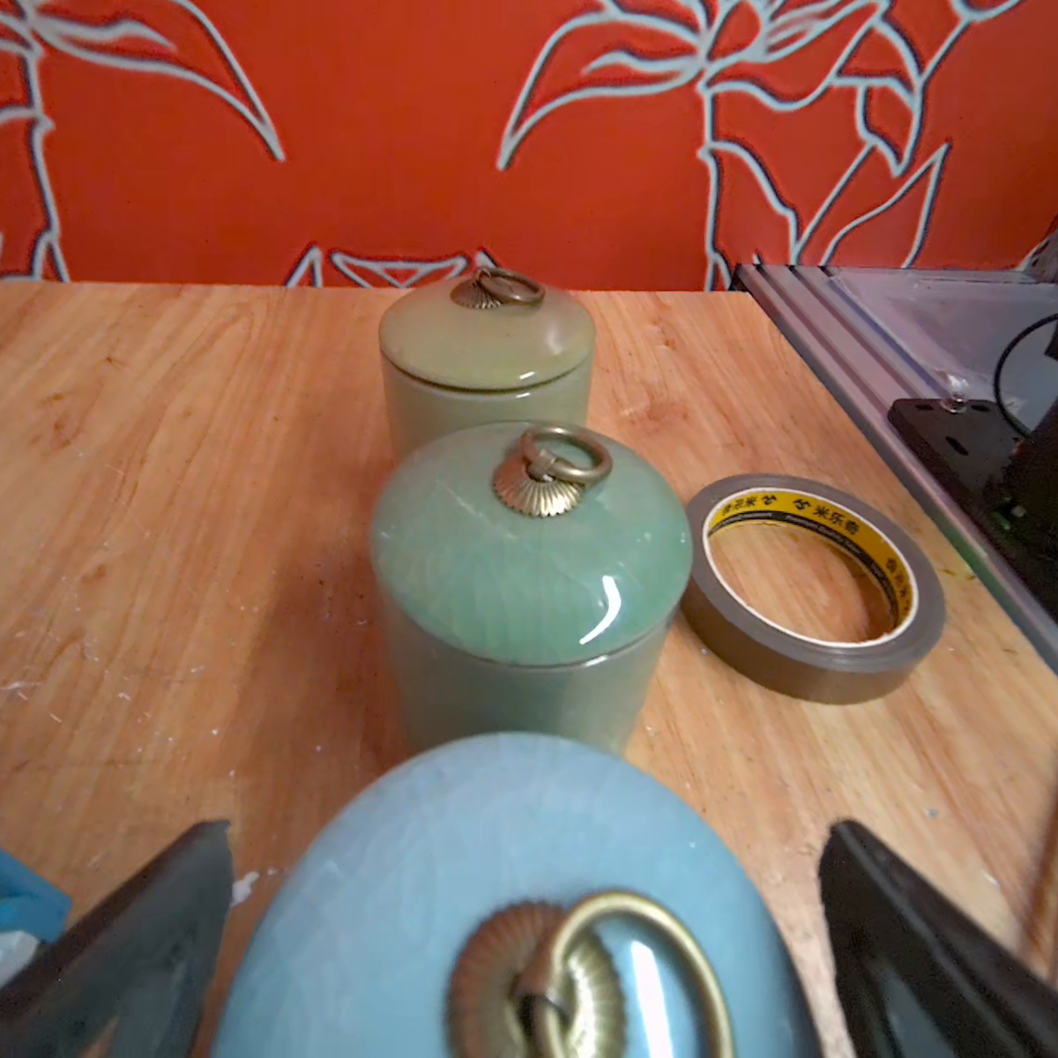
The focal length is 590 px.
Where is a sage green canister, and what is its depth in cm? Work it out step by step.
Location: (528, 523)
Endpoints: (378, 584), (683, 590)
Apparent span = √((683 - 378)² + (590 - 584)²) = 305 px
Real span ≈ 7.0 cm
Distance = focal length × real span / apparent span = 590 × 7.0 / 305 = 13.5 cm
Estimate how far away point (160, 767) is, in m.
0.182
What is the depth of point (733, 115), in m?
0.448
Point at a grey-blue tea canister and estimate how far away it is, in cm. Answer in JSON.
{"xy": [517, 897], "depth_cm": 7.8}
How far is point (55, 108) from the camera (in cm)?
42.2
